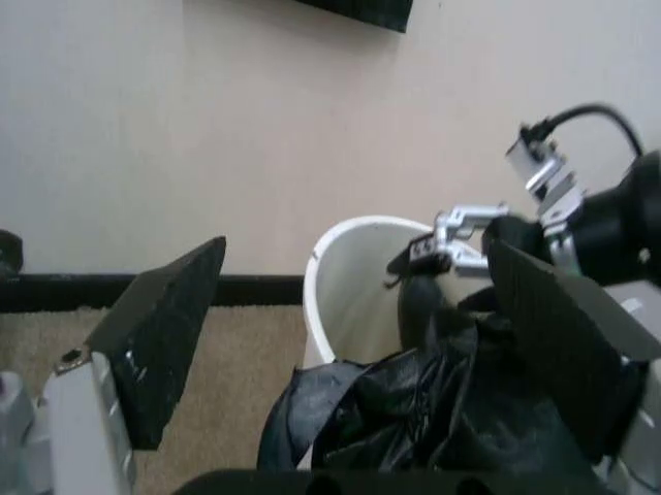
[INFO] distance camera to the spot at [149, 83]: 43.8 centimetres
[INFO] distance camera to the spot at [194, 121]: 47.7 centimetres
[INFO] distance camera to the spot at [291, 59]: 47.8 centimetres
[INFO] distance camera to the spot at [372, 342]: 43.3 centimetres
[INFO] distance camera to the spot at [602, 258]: 22.1 centimetres
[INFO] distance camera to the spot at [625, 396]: 7.0 centimetres
